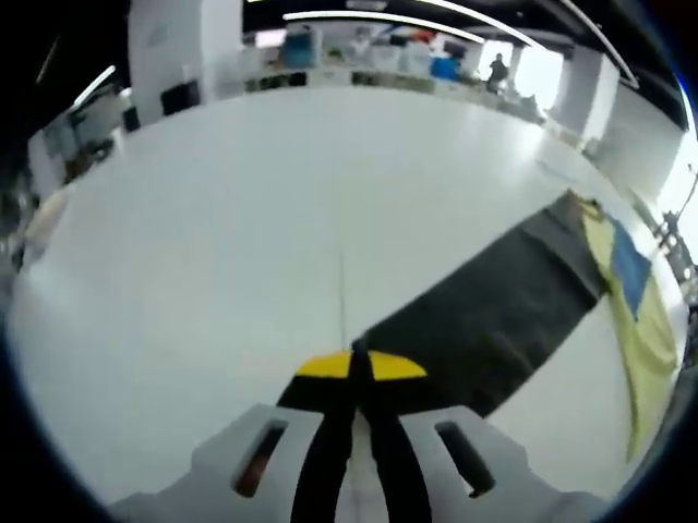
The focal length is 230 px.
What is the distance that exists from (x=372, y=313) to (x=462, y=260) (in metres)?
0.09

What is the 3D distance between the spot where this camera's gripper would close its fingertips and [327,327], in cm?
1.8

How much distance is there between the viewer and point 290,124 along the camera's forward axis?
35.1 centimetres

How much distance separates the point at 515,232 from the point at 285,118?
1.409 ft

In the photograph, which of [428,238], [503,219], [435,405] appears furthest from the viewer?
[503,219]

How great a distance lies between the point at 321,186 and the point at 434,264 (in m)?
0.13

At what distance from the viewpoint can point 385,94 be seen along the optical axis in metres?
0.58

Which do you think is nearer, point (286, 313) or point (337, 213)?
point (286, 313)

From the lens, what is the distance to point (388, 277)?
15.7 cm

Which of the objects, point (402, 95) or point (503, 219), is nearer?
point (503, 219)

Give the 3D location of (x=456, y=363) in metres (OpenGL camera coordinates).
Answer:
(0.059, -0.065, -0.120)

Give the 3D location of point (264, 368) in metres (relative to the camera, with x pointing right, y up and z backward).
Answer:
(-0.052, -0.064, -0.111)

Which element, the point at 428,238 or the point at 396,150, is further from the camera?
the point at 396,150

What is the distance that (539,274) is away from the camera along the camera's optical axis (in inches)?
6.38

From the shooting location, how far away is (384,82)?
3.41m

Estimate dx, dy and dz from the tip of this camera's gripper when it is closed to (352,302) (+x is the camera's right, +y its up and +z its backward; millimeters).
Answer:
(0, 21, -19)

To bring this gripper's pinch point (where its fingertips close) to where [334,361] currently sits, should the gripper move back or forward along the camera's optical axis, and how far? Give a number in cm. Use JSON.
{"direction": "back", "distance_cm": 3.0}

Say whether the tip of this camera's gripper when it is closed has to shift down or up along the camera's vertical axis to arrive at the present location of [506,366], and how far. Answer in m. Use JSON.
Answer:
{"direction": "down", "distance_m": 0.020}

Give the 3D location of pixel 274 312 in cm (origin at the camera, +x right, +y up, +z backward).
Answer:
(-5.2, -3.5, -13.5)

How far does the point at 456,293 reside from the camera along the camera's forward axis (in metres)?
0.15

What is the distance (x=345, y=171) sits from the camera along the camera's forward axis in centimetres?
24.3

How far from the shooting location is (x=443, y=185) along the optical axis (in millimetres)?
239

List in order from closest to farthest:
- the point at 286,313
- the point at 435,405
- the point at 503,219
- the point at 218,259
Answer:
the point at 435,405, the point at 286,313, the point at 218,259, the point at 503,219

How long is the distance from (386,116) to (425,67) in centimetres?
206.0

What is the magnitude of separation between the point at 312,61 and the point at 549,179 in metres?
2.02

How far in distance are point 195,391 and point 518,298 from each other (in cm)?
23.2

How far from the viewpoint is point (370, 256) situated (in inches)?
6.59
